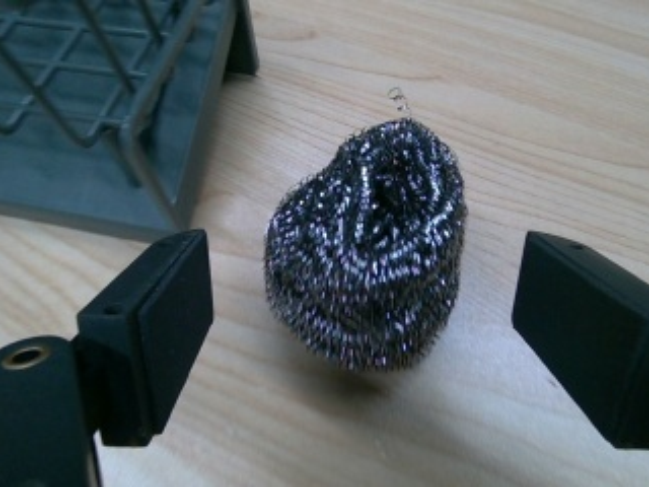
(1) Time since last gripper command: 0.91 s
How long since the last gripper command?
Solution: It has been 0.91 s since the last gripper command.
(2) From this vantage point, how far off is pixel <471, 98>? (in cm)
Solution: roughly 19.0 cm
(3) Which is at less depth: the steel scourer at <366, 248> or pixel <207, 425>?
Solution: the steel scourer at <366, 248>
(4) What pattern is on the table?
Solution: Wood grain
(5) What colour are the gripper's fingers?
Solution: The gripper's fingers are black.
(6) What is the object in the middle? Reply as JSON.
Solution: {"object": "steel scourer"}
